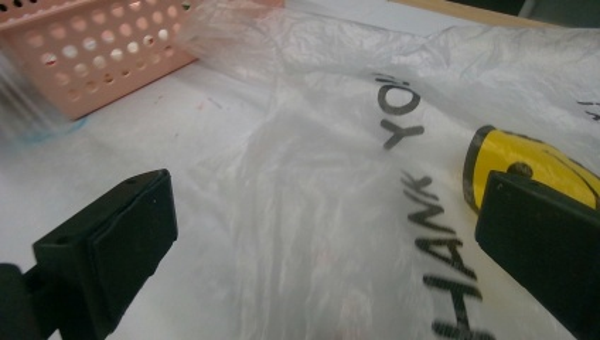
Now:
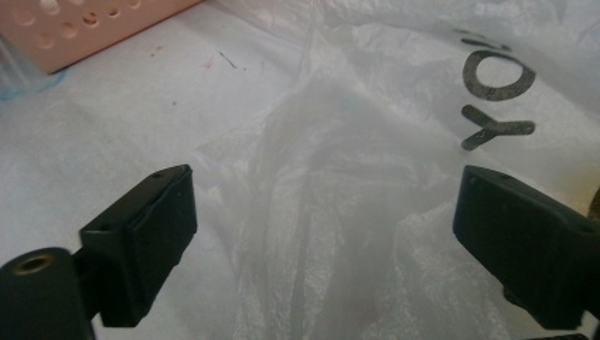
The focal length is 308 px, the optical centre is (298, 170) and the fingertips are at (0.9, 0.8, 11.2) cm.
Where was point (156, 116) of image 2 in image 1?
[163, 145]
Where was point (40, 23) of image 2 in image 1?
[72, 83]
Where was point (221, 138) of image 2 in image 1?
[215, 155]
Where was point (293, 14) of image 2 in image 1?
[262, 68]
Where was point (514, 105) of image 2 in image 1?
[410, 117]
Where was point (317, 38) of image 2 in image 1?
[280, 83]
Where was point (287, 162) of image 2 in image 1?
[264, 166]
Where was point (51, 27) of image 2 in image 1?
[79, 85]
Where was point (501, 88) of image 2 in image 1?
[402, 107]
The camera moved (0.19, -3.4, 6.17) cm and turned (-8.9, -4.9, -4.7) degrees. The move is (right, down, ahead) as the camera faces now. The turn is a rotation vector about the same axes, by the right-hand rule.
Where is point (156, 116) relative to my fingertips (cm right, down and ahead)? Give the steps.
Match in image 1: (163, 145)
Lens distortion: small
With the camera's turn undone = (163, 145) rotated by (8.9, 4.9, 4.7) degrees = (195, 88)
Parallax in x = 195 - 156 = 39 px
Pixels from centre = 195 - 298 = -103 px
Depth = (focal length * move right - pixels from centre * move ahead) / parallax = (308 * 0.19 - (-103) * 6.17) / 39 = (58.52 - (-635.51)) / 39 = 694.03 / 39 = 17.8 cm
Right of the camera = (x - centre x) * depth / focal length = (156 - 298) * 17.8 / 308 = -8.2 cm
Down from the camera = (y - centre y) * depth / focal length = (116 - 170) * 17.8 / 308 = -3.1 cm
Offset = (right, down, depth) - fingertips = (-8.2, -3.1, 17.8) - (0.9, 0.8, 11.2) = (-9.1, -3.9, 6.6) cm
Is that point where the fingertips would close? no
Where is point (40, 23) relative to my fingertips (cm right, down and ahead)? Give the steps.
Match in image 1: (72, 83)
Lens distortion: small
With the camera's turn undone = (72, 83) rotated by (8.9, 4.9, 4.7) degrees = (108, 18)
Parallax in x = 108 - 40 = 68 px
Pixels from centre = 108 - 298 = -190 px
Depth = (focal length * move right - pixels from centre * move ahead) / parallax = (308 * 0.19 - (-190) * 6.17) / 68 = (58.52 - (-1172.3)) / 68 = 1230.82 / 68 = 18.1 cm
Right of the camera ~ -15.3 cm
Down from the camera ~ -8.7 cm
Offset = (right, down, depth) - fingertips = (-15.3, -8.7, 18.1) - (0.9, 0.8, 11.2) = (-16.2, -9.5, 6.9) cm
Is that point where the fingertips would close? no
